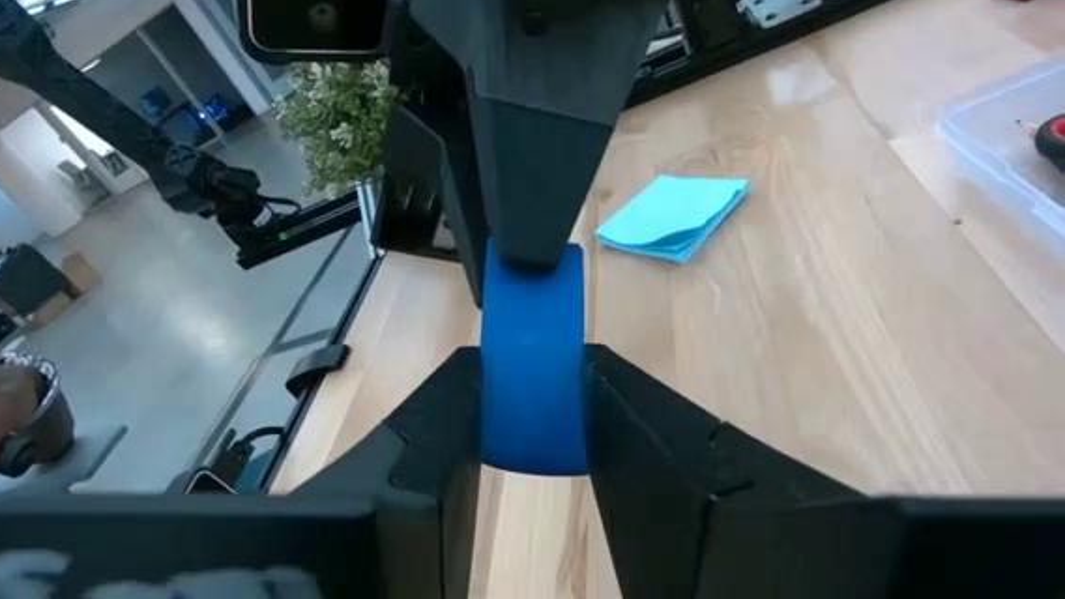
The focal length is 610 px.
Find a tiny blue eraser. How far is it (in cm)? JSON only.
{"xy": [534, 302], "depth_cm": 11.4}
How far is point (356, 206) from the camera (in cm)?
72.9
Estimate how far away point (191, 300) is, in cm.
343.2
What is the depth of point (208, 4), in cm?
442.1
